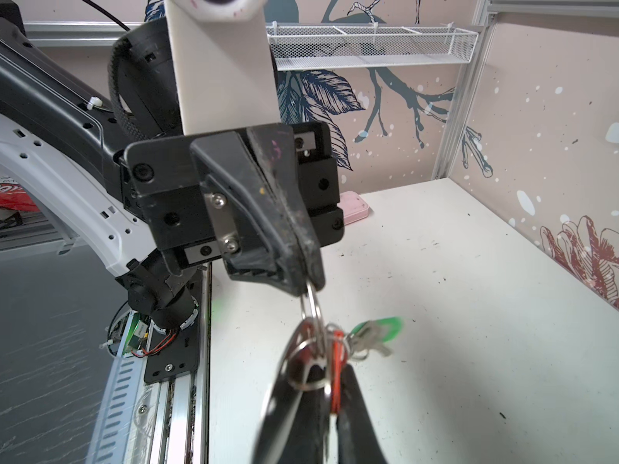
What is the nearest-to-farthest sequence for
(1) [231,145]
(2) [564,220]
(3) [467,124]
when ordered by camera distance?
(1) [231,145]
(2) [564,220]
(3) [467,124]

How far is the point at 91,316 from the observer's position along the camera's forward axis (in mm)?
494

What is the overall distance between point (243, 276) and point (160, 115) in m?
0.135

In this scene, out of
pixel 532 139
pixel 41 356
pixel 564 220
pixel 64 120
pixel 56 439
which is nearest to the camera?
pixel 64 120

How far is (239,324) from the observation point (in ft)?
1.526

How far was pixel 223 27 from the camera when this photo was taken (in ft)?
0.364

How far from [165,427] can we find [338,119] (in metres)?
0.660

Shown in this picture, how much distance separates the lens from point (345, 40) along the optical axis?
537 mm

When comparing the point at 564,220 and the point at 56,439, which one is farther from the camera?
the point at 564,220

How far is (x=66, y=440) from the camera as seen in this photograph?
14.21 inches

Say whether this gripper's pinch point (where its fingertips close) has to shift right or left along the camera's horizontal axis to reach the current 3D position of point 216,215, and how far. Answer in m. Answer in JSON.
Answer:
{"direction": "left", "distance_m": 0.050}

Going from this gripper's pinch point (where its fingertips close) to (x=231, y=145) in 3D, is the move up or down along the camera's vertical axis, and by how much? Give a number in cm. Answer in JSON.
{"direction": "up", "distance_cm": 8.2}

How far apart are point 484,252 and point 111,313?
0.748m

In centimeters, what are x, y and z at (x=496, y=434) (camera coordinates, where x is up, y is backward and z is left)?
(-24.8, -32.3, -24.4)

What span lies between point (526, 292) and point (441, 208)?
274mm

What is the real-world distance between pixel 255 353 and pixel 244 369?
2.6cm

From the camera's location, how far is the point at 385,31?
54.2 centimetres

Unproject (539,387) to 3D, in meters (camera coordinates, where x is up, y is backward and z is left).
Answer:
(-0.214, -0.356, -0.337)

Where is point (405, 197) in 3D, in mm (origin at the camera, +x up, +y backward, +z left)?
(92, -720, -276)

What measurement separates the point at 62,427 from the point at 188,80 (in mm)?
475

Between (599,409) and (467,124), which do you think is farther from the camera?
(467,124)

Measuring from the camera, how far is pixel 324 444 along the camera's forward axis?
7.5cm

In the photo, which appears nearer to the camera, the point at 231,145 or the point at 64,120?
the point at 231,145

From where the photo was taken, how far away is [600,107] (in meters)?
0.437

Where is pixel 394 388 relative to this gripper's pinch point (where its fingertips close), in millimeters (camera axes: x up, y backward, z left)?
(-163, -278, -117)

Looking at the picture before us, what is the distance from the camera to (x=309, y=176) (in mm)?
151

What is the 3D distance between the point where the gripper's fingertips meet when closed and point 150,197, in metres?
0.105
